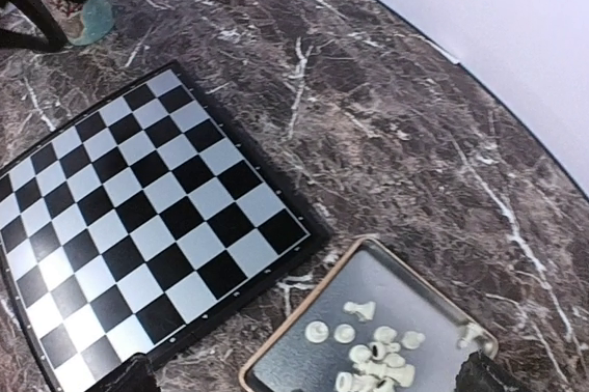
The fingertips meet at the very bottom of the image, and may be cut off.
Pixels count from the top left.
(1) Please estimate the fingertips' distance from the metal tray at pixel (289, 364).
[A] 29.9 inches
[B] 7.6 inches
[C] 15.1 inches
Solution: B
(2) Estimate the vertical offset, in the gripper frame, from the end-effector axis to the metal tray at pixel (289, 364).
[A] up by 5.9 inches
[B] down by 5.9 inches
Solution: B
